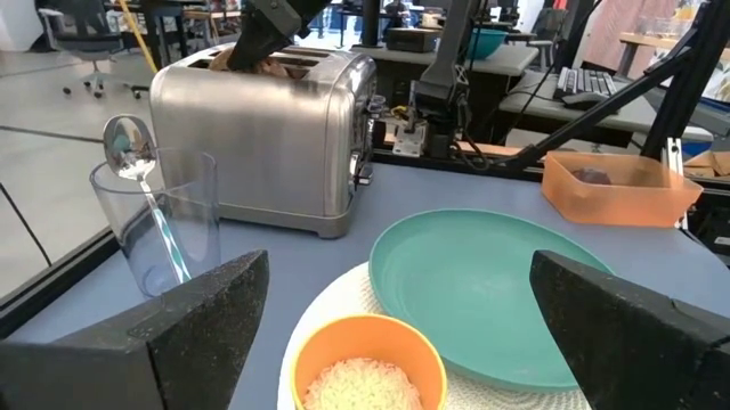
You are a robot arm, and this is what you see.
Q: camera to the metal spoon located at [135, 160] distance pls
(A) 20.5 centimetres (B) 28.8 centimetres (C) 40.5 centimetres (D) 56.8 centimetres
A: (B) 28.8 centimetres
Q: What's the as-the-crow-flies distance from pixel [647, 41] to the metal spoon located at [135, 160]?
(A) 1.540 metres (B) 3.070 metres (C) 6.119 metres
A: (B) 3.070 metres
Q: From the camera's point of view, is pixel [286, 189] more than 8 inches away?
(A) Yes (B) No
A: (A) Yes
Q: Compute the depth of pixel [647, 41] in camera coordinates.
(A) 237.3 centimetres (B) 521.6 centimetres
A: (A) 237.3 centimetres
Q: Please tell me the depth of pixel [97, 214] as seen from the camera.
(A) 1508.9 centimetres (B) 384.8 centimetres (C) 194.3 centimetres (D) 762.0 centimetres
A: (C) 194.3 centimetres
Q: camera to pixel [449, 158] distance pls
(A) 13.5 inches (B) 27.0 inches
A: (B) 27.0 inches
